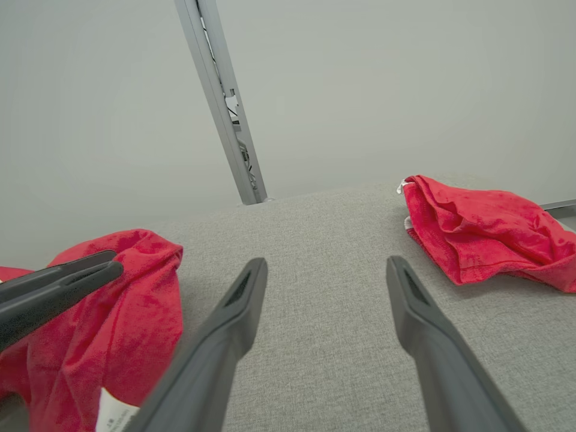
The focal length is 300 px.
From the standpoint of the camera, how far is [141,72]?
648 mm

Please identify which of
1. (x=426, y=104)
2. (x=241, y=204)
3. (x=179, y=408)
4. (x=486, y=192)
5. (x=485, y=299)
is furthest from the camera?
(x=241, y=204)

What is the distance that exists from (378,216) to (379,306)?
0.497ft

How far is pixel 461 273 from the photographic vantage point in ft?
0.708

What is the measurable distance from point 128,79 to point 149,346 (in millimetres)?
632

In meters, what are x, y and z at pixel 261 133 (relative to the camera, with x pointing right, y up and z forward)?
(-0.059, 0.189, 0.712)

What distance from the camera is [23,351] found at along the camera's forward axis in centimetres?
21.1

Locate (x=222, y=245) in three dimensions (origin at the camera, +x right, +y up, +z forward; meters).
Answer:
(-0.078, -0.036, 0.367)

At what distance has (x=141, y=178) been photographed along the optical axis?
0.748 metres

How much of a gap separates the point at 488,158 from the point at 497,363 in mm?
728

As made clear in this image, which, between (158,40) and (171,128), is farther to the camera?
(171,128)

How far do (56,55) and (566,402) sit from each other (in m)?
0.887

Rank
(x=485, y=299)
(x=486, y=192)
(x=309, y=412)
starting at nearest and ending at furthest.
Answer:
(x=309, y=412), (x=485, y=299), (x=486, y=192)

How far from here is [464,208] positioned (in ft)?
0.745

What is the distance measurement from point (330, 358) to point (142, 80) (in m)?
0.670

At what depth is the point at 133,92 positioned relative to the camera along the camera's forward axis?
0.664 meters

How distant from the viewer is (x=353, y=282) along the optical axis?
0.871ft

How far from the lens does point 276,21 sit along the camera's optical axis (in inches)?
24.08

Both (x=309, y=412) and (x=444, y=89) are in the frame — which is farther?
(x=444, y=89)

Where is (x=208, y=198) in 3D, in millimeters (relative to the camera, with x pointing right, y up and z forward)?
(-198, 43, 776)

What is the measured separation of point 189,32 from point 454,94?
0.580 m

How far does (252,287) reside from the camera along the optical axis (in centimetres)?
9.1

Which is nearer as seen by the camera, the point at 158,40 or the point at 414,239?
the point at 414,239
